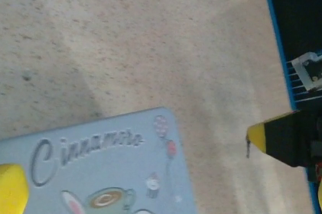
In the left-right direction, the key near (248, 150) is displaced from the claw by 125 millimeters to the right.
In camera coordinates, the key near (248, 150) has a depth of 490 millimeters.
